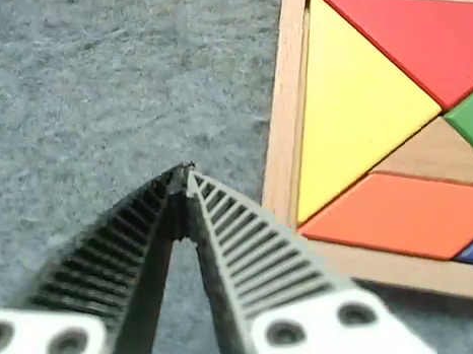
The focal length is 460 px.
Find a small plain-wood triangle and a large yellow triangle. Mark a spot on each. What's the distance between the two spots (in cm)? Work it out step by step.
Small plain-wood triangle: pixel (436, 153), depth ≈ 15.7 cm
Large yellow triangle: pixel (364, 108), depth ≈ 16.6 cm
Difference across the image ≈ 2.6 cm
Depth difference = 16.6 - 15.7 = 0.9 cm
Straight-line distance = sqrt(difference across the image^2 + depth difference^2) = sqrt(2.6^2 + 0.9^2) = 2.8 cm
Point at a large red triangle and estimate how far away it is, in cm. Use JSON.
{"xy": [448, 44], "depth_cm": 17.3}
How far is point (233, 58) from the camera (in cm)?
19.0
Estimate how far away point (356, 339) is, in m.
0.069
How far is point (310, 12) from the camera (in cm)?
18.6
